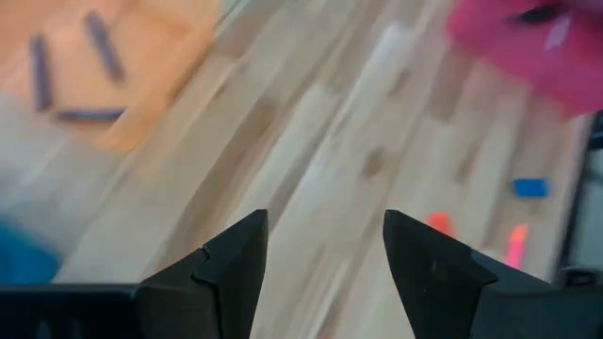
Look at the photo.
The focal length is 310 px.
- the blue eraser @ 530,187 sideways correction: right by 275 mm
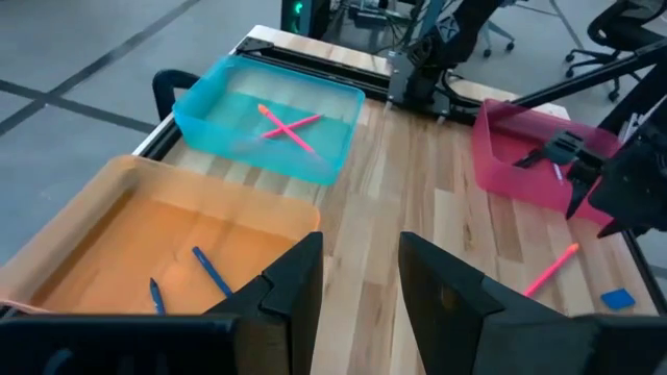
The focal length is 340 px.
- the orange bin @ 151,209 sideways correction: left by 248 mm
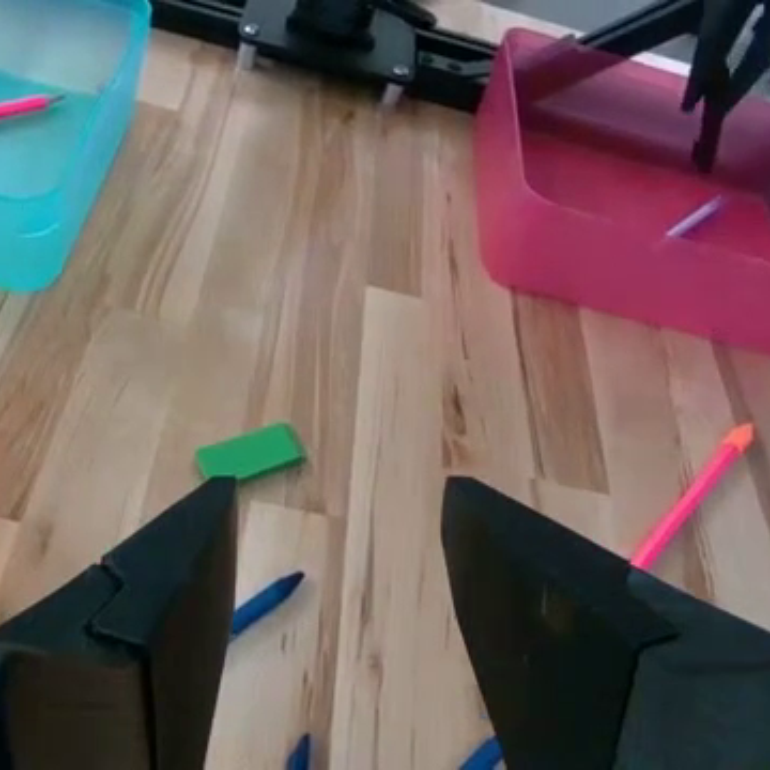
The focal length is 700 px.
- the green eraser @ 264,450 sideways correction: left by 22 mm
